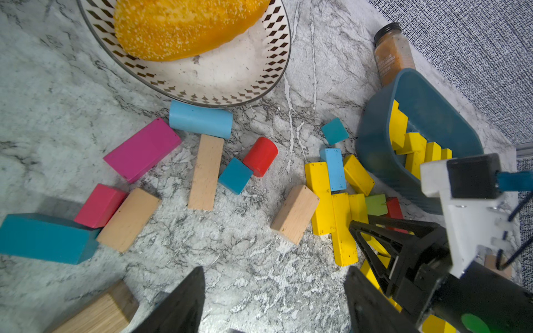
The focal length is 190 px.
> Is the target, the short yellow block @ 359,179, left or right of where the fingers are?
Easy: right.
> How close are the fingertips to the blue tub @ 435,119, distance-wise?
I'd put it at 412 mm.
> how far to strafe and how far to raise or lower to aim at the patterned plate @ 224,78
Correction is 57 mm to the left and 79 mm up.
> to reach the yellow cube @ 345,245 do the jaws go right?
yes
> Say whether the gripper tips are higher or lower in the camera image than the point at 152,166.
In the camera image, the gripper tips appear lower than the point at 152,166.
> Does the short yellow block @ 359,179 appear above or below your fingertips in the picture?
The short yellow block @ 359,179 appears above the fingertips in the picture.
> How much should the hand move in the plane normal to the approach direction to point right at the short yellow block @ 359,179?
Aligning the claw with the short yellow block @ 359,179 in the gripper's own frame takes 130 mm to the right and 49 mm down.
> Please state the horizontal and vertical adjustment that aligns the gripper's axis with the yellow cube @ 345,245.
To line the gripper up with the yellow cube @ 345,245 in its own frame, it should move 97 mm to the right and 109 mm down.
